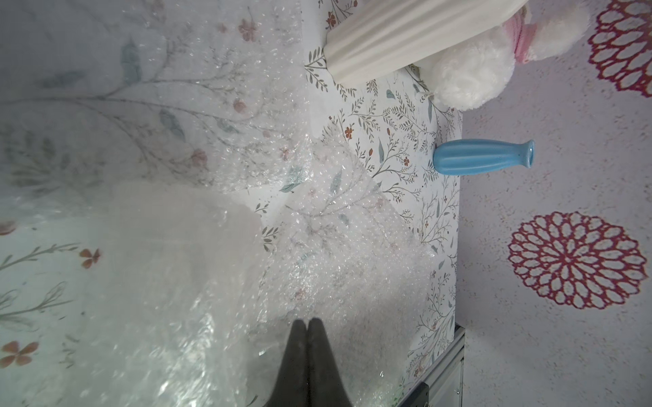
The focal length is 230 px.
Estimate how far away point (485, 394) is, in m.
0.56
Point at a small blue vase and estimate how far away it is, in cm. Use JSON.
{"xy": [469, 156], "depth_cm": 36.8}
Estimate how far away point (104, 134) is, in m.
0.14
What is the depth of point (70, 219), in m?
0.13
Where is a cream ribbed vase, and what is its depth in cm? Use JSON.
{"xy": [395, 31], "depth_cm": 18.2}
